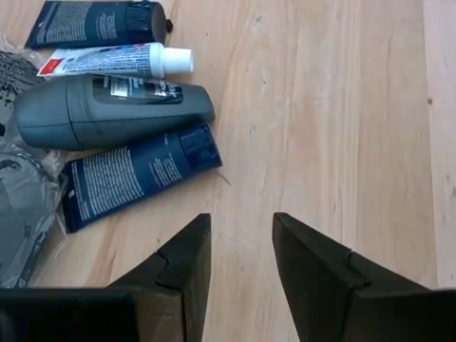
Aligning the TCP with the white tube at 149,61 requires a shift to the left.
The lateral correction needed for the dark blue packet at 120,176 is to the left.
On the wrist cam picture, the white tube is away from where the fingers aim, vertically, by 5.4 cm up.
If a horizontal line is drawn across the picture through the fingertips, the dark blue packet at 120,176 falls above it.
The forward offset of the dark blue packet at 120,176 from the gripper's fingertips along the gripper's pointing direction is 7.1 cm.
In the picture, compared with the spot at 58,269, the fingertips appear higher.
